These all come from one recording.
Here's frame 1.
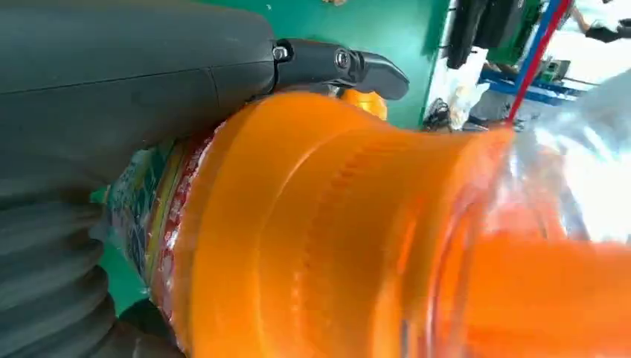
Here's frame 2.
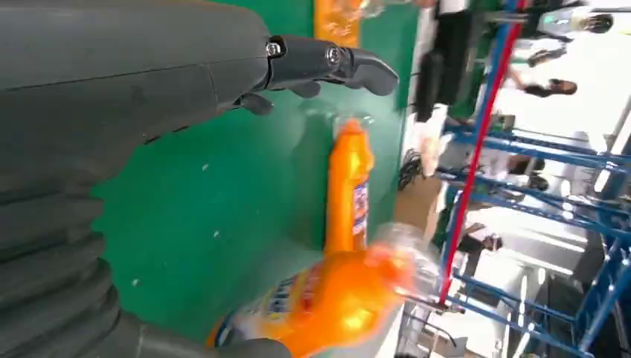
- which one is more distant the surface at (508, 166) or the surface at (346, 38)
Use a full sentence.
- As for the surface at (508, 166) and the surface at (346, 38), the farther away is the surface at (508, 166).
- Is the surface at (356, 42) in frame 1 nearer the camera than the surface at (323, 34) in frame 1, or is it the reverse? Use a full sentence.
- Between the surface at (323, 34) in frame 1 and the surface at (356, 42) in frame 1, the nearer to the camera turns out to be the surface at (323, 34) in frame 1.
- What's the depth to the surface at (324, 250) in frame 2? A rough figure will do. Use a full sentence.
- Relative to the camera, the surface at (324, 250) in frame 2 sits at a depth of 24 inches.
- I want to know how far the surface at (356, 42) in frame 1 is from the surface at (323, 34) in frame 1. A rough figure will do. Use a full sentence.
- The surface at (356, 42) in frame 1 and the surface at (323, 34) in frame 1 sit about 3 inches from each other.
